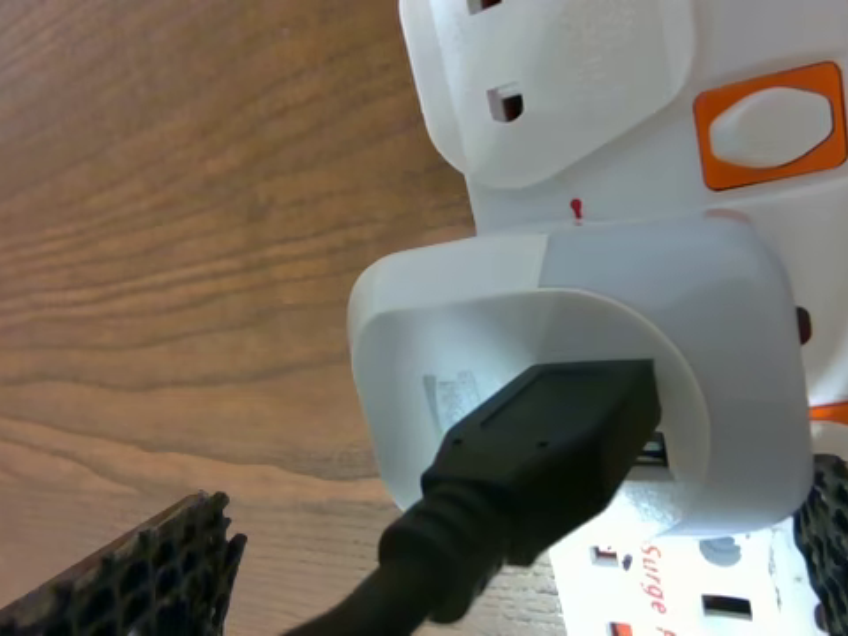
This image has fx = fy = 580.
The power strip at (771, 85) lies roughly 3 in from the fingertips.
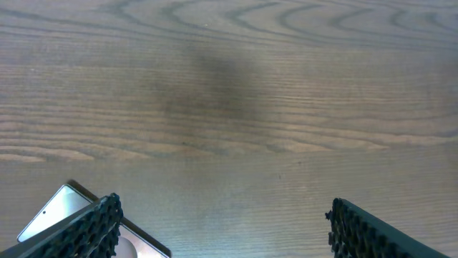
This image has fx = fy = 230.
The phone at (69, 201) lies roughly 11 in from the fingertips.
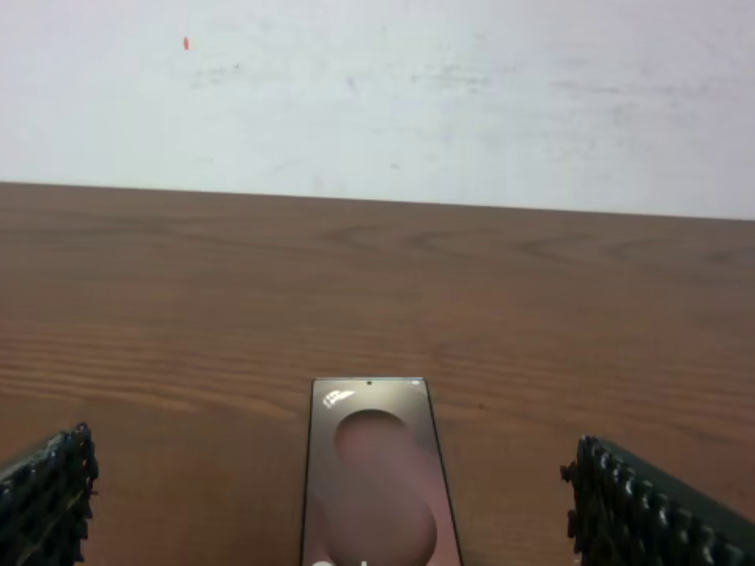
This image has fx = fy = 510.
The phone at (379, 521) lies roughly 8 in from the fingertips.
